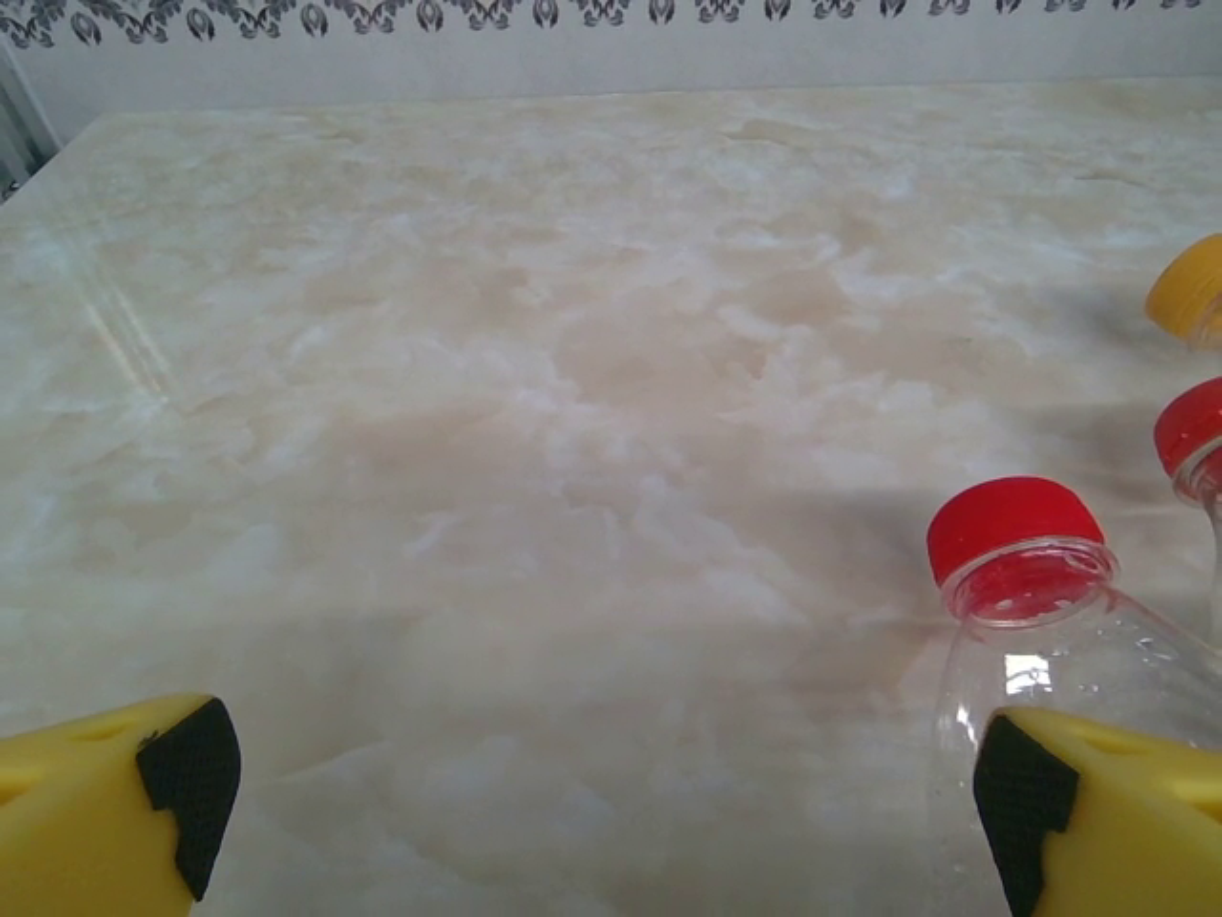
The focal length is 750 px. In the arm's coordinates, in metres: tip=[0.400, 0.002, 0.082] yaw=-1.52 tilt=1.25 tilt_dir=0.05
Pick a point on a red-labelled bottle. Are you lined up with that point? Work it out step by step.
Red-labelled bottle: pixel (1079, 663)
Spot straight below the gripper: (605, 903)
Offset right in the image: about 0.110 m
Offset up in the image: about 0.047 m
Image right, in the arm's axes = (cos(yaw), sin(yaw)) = (cos(-1.52), sin(-1.52)) = (0.051, -0.999)
Image up, in the arm's axes = (-sin(yaw), cos(yaw)) = (0.999, 0.051)
Move = offset right * image right + offset up * image up = 0.110 * (0.051, -0.999) + 0.047 * (0.999, 0.051) = (0.053, -0.107) m
Target = tip + move = (0.400, 0.002) + (0.053, -0.107) = (0.453, -0.105) m
Length of the move = sqrt(0.053^2 + (-0.107)^2) = 0.119 m
Lined up (within 0.02 m)? 0.119 >= 0.02, so no
